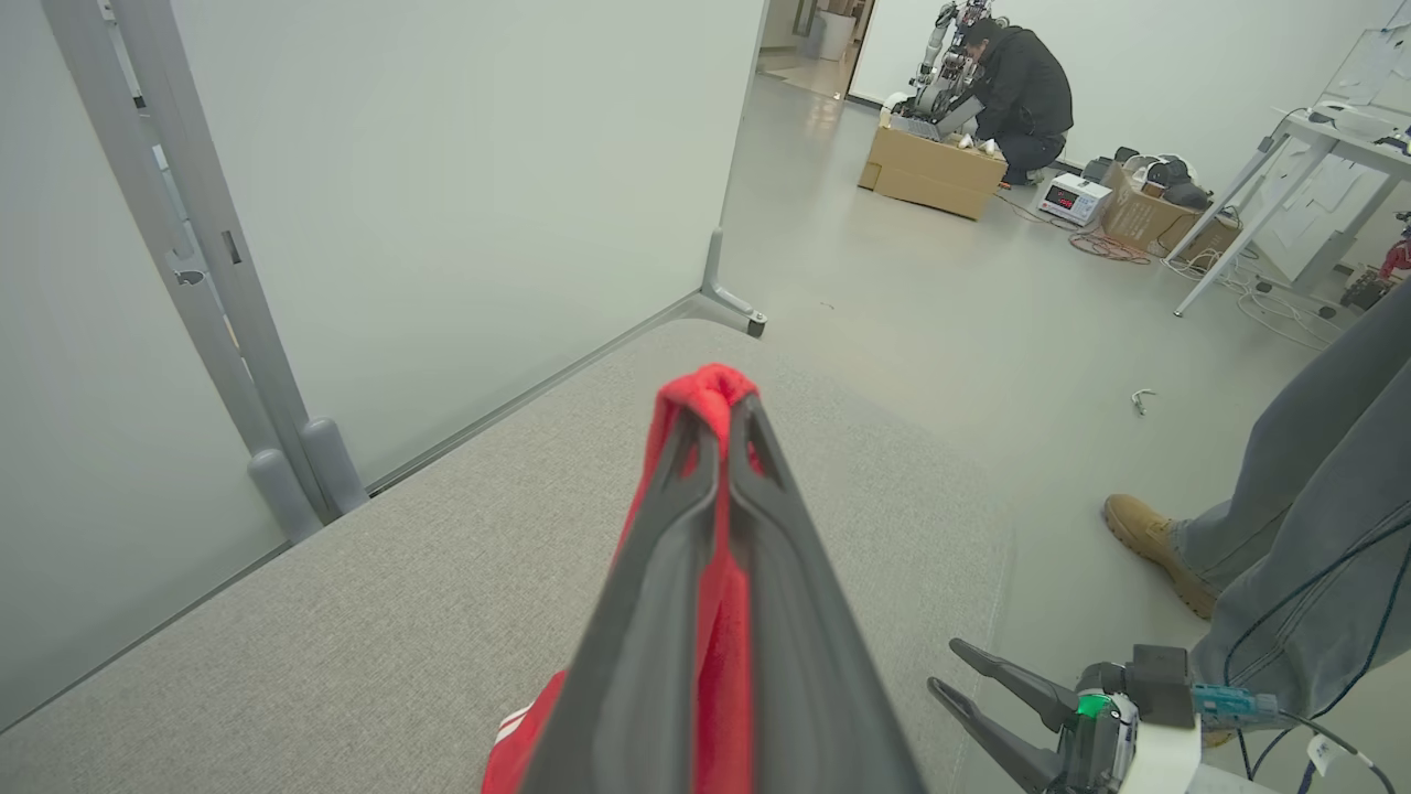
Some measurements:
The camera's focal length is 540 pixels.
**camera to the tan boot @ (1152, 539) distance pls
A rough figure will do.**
I'd say 1.0 m.

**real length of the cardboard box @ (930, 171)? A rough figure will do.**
About 0.6 m, I think.

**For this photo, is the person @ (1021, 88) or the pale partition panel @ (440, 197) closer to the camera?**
The pale partition panel is nearer the lens.

